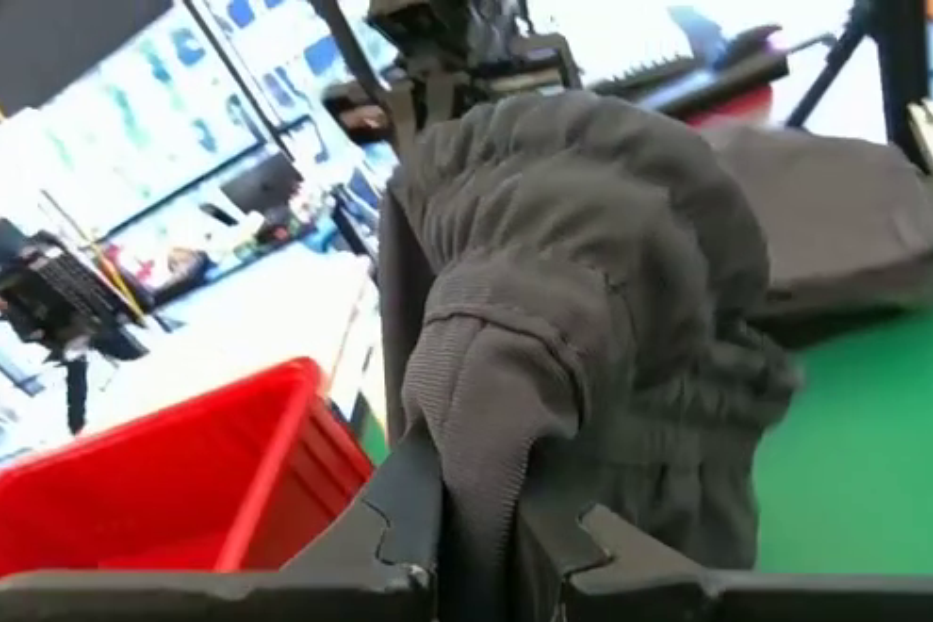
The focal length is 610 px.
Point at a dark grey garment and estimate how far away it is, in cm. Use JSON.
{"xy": [866, 255], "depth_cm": 47.9}
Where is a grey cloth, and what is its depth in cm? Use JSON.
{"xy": [573, 257], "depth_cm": 11.2}
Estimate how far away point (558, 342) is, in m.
0.098
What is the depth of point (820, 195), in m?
0.496
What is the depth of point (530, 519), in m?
0.071
